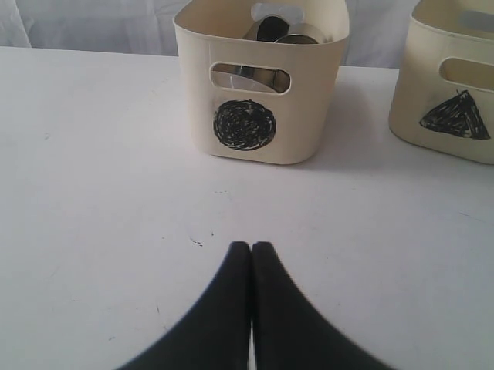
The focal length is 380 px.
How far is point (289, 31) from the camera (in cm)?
55.9
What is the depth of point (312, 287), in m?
0.300
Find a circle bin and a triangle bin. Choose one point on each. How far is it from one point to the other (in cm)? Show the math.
Circle bin: pixel (309, 116), depth ≈ 39.4 cm
Triangle bin: pixel (455, 93), depth ≈ 40.5 cm
Difference in the image plane ≈ 15.6 cm
Depth difference = 40.5 - 39.4 = 1.1 cm
Total distance = sqrt(difference in the image plane^2 + depth difference^2) = sqrt(15.6^2 + 1.1^2) = 15.6 cm
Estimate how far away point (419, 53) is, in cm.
40.3
